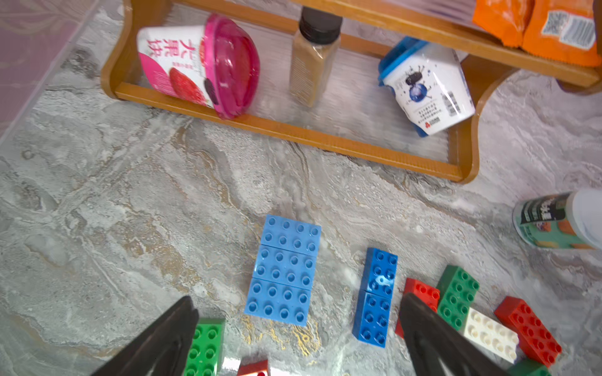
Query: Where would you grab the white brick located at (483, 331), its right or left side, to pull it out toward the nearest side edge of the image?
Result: Right.
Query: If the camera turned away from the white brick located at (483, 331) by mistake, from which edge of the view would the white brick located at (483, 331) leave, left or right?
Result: Right.
